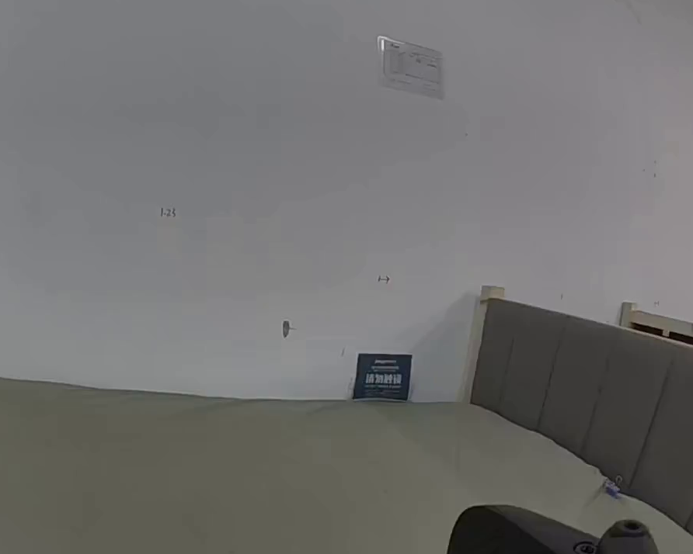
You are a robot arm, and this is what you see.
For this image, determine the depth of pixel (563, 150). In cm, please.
151.6 cm

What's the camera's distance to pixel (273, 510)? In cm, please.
60.7 cm

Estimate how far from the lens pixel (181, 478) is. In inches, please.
25.3 in

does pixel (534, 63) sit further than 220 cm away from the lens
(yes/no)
no

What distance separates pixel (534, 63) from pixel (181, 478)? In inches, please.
66.4 in

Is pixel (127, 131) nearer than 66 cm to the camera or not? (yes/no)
no

